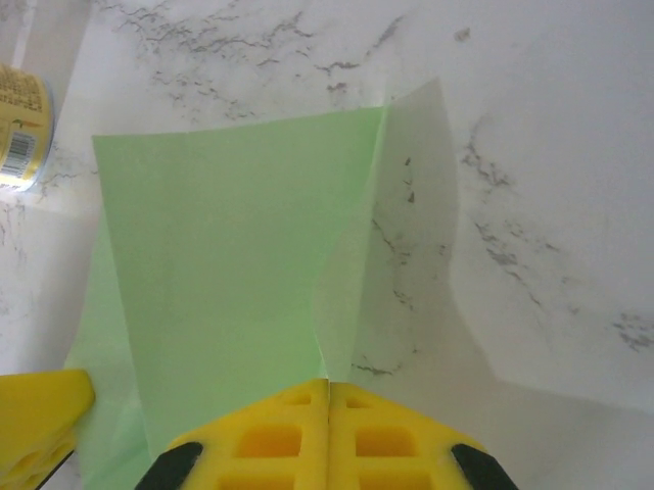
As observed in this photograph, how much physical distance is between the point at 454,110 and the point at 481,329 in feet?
0.187

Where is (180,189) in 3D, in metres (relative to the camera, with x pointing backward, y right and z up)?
(-0.144, -0.052, 0.021)

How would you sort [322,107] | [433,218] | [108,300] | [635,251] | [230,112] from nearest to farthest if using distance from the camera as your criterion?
[635,251]
[433,218]
[322,107]
[230,112]
[108,300]

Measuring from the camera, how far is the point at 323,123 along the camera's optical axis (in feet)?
0.418

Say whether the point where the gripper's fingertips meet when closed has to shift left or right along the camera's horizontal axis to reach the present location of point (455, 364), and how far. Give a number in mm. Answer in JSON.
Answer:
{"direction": "right", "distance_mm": 32}

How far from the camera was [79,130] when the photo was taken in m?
0.220

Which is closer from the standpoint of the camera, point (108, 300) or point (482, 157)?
point (482, 157)

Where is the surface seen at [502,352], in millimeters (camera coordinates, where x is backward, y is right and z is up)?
(-95, 42, -25)

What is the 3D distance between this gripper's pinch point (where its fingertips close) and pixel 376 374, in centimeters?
2.4

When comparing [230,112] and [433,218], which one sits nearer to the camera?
[433,218]

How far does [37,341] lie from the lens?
23.1cm

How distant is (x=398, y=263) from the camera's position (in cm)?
11.2

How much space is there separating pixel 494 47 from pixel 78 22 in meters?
0.239

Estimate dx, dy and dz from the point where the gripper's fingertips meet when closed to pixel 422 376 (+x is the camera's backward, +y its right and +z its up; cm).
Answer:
(-1.2, 2.5, 0.2)

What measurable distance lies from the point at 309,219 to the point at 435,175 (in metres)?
0.042

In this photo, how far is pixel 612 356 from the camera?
8.4 centimetres

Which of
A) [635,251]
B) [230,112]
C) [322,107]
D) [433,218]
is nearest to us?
[635,251]

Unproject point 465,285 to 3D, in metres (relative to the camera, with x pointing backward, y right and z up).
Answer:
(-0.101, 0.035, -0.009)

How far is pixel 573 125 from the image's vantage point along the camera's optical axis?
0.296ft

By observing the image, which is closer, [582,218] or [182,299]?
[582,218]

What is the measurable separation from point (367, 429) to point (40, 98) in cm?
26.8

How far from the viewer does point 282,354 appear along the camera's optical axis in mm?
131

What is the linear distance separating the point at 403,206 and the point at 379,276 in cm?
2.1

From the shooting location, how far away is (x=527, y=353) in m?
0.092

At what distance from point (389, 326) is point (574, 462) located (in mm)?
51

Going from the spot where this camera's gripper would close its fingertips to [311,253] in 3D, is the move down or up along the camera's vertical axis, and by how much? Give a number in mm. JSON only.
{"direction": "up", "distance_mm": 34}

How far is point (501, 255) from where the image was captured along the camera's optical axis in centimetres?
9.7
